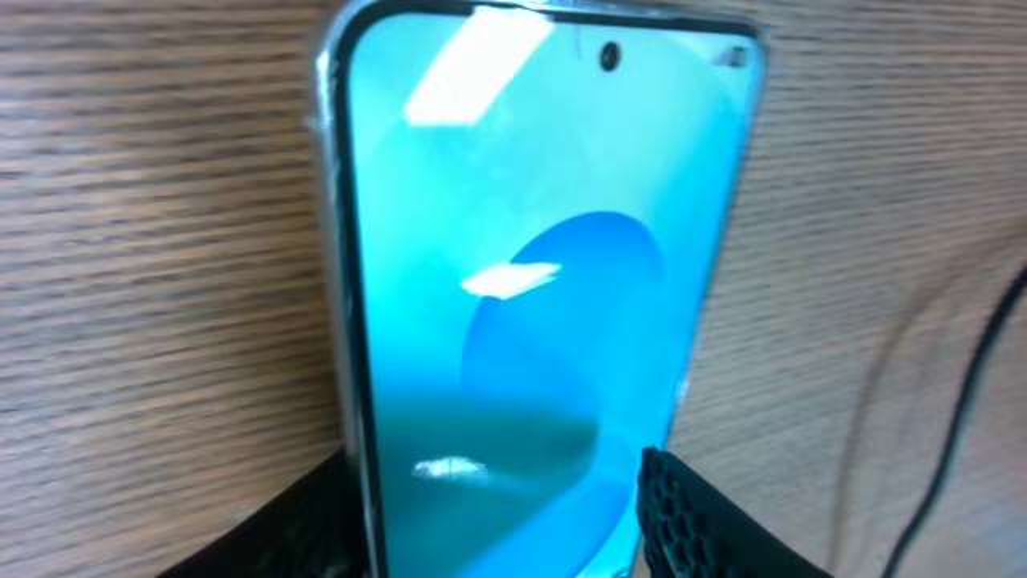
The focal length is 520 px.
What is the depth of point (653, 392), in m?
0.107
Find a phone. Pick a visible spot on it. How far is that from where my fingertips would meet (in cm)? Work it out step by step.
Where the fingertips would meet: pixel (509, 474), depth ≈ 9.5 cm
Phone: pixel (533, 126), depth ≈ 7.3 cm
Forward = object depth - fingertip depth = 7.3 - 9.5 = -2.2 cm
Right of the fingertips ≈ 0.4 cm
Down from the fingertips ≈ -5.7 cm
Straight-line distance = sqrt(forward^2 + right^2 + down^2) = sqrt((-2.2)^2 + 0.4^2 + (-5.7)^2) = 6.1 cm
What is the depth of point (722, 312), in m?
0.122
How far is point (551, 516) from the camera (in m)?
0.104
